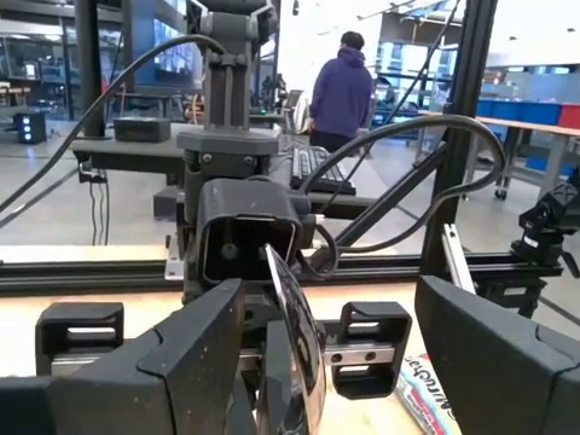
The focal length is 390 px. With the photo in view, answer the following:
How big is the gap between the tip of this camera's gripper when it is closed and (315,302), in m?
0.481

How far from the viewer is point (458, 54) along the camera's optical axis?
1.885ft

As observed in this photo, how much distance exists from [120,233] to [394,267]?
2610 mm

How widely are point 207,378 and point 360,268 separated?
604 millimetres

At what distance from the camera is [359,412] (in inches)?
14.94

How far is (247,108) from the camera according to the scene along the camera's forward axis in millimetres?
342

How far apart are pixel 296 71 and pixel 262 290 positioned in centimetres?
513.9

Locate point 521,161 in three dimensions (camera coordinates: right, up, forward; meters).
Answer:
(2.673, 0.649, 4.486)

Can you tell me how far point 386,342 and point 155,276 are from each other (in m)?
0.441

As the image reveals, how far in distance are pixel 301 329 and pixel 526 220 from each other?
79.4cm

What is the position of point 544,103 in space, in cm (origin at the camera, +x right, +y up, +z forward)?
(229.3, 102.9, 349.7)

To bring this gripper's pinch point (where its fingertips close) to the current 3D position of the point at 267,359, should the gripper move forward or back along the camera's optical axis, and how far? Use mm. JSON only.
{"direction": "forward", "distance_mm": 60}

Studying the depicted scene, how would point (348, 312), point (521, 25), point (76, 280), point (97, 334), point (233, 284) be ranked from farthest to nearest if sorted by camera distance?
point (521, 25) > point (76, 280) > point (348, 312) > point (97, 334) > point (233, 284)

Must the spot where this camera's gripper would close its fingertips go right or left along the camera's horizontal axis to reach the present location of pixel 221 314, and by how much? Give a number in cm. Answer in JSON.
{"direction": "left", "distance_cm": 2.5}

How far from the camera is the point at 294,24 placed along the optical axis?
480.5 centimetres

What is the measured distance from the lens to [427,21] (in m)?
4.807

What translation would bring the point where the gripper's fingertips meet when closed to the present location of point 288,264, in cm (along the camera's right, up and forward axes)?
(-1.1, -0.5, 10.2)

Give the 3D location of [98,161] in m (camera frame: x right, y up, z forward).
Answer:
(-0.449, 0.132, 0.915)

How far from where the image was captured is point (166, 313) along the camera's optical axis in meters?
0.517

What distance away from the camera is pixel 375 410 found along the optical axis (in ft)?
1.255

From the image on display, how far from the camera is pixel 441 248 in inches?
25.44

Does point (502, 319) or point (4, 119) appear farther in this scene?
point (4, 119)

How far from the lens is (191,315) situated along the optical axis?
80 mm

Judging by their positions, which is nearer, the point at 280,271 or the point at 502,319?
the point at 502,319

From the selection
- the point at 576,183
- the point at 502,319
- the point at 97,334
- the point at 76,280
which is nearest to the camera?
the point at 502,319

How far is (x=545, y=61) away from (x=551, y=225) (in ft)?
16.848

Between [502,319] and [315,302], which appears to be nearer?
[502,319]
